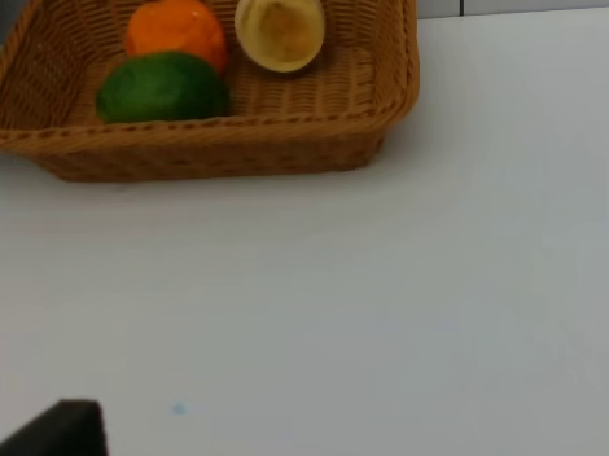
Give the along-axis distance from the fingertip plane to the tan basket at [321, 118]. 37.1 centimetres
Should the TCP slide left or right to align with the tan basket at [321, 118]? left
